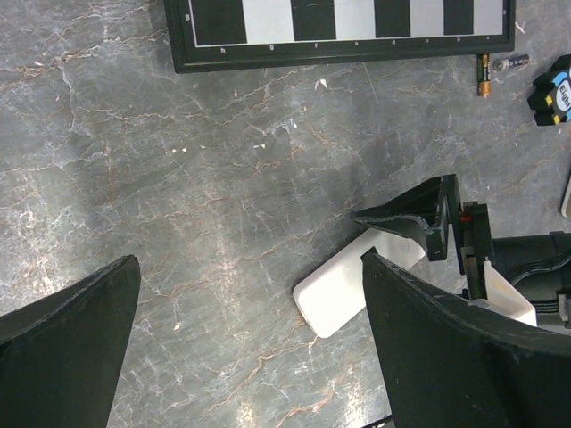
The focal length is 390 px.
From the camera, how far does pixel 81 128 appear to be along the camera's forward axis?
0.24 meters

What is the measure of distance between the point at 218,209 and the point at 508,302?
19.4 cm

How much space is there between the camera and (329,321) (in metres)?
0.33

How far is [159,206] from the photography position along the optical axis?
26.6 centimetres

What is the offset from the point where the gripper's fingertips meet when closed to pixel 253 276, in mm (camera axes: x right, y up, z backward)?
(-12, -31, -160)

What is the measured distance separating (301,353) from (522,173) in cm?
31.0

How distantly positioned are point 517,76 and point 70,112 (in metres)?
0.42

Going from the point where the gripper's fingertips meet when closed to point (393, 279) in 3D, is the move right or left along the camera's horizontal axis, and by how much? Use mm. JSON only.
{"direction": "right", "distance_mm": 47}

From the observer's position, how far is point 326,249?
0.34m

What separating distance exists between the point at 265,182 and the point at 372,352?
0.20m

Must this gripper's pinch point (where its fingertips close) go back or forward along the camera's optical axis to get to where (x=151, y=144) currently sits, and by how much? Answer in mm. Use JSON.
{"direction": "forward", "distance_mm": 109}

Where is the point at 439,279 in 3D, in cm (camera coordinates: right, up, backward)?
(15.6, -6.7, -40.5)

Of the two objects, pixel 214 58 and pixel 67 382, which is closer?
pixel 67 382

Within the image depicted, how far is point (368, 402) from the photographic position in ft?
1.27

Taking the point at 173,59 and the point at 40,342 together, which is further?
the point at 173,59

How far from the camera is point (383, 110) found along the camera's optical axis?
0.34 metres

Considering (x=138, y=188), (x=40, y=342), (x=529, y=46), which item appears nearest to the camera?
(x=40, y=342)

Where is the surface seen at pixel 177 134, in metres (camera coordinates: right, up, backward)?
(-0.076, 0.056, -0.265)

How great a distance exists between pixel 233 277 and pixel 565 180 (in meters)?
0.42

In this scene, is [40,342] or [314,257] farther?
[314,257]

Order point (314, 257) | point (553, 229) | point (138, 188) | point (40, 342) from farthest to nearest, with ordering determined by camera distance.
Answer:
point (553, 229) → point (314, 257) → point (138, 188) → point (40, 342)

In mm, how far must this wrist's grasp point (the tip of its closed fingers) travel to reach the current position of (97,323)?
60

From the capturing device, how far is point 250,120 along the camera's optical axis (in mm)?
288

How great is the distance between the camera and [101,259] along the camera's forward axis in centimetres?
25.4

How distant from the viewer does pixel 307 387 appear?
350mm

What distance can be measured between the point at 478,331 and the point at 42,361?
0.296 ft

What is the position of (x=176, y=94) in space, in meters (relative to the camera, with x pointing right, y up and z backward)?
(-0.076, 0.083, -0.260)
